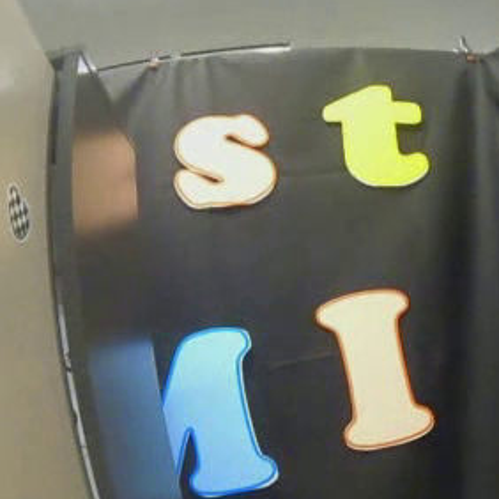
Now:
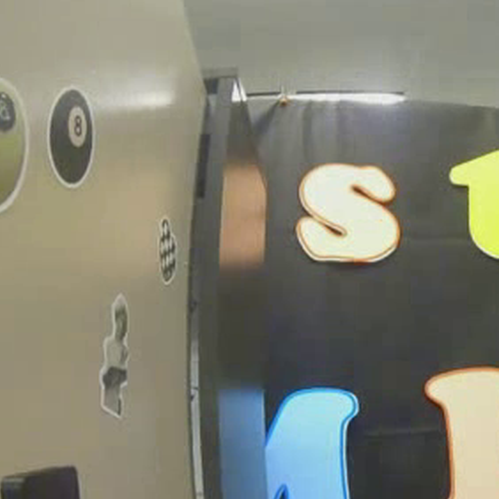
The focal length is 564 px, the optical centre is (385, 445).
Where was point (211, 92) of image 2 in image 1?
[58, 70]
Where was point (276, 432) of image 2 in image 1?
[175, 377]
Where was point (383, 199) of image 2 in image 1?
[257, 143]
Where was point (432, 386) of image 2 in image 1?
[322, 314]
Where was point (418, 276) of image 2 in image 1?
[299, 212]
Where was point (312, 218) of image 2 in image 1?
[188, 170]
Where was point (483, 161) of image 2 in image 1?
[355, 98]
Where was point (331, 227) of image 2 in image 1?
[208, 176]
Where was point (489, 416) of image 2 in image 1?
[381, 336]
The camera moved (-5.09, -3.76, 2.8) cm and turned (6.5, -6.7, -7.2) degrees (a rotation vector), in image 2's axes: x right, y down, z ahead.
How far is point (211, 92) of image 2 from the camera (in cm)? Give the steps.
Match in image 1: (58, 70)
Lens distortion: too large to triangulate
Estimated depth ≈ 35.7 cm
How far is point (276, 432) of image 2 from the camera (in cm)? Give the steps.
Match in image 1: (175, 377)
Lens distortion: too large to triangulate
Estimated depth ≈ 88.1 cm
